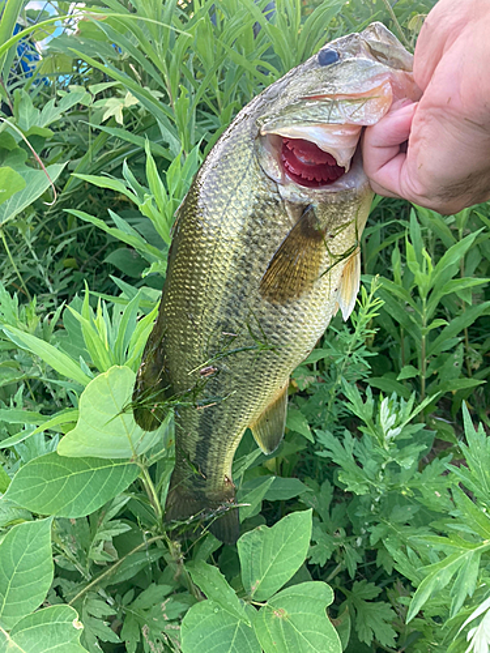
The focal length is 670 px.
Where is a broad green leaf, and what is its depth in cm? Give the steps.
Position in the image: (69, 485)
Endpoints: (8, 491), (136, 477)
Span in pixels = √((136 − 8)² + (491 − 477)²) = 129 px
Real span ≈ 10.5 cm
Distance from the camera = focal length × real span / span in pixels = 670 × 10.5 / 129 = 54.5 cm
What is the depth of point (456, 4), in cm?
56.8
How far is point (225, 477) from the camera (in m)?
0.69
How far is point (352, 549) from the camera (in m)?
0.73
